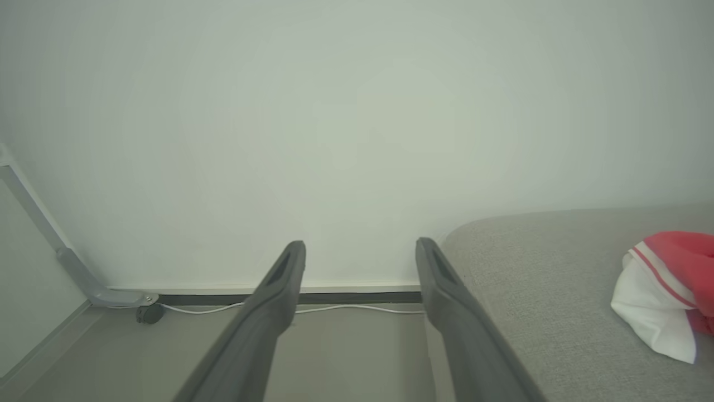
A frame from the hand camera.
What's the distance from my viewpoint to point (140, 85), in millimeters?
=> ~516 millimeters.
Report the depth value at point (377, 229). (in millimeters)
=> ~652 millimeters.
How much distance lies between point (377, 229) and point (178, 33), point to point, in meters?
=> ~0.530 meters.
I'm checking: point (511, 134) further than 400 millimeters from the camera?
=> Yes.
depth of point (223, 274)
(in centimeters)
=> ~77.1 centimeters.
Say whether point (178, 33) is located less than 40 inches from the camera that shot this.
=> Yes.
